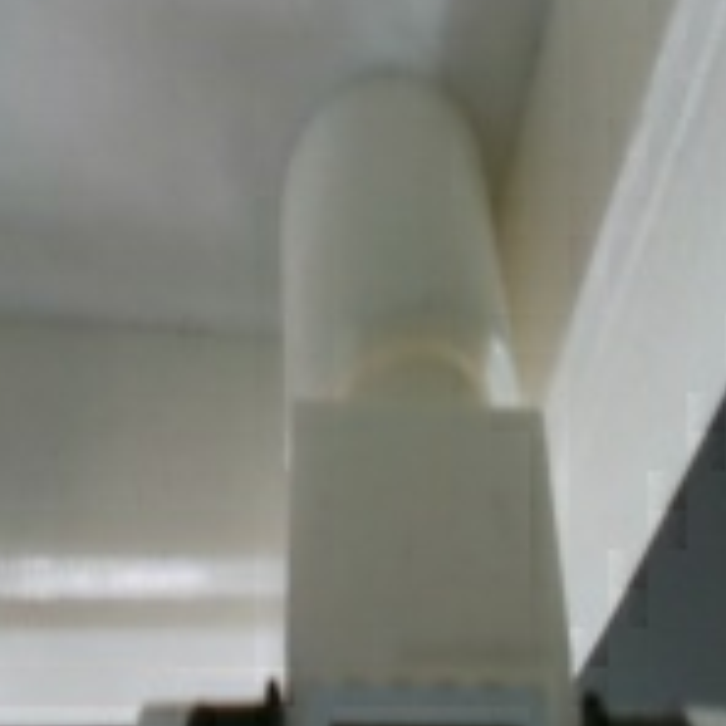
Question: What's the camera's distance to point (110, 203) (millimeters)? Format: JSON
Answer: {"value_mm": 120}

Question: distance from camera to point (703, 581) (millimeters)? Format: JSON
Answer: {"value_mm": 200}

Question: Is point (277, 453) farther from the camera than point (630, 375), or is it the other way around? Format: JSON
Answer: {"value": "point (277, 453)"}

Question: Estimate how far from the lens point (537, 331) is. (in millimeters) Format: JSON
Answer: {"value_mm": 109}

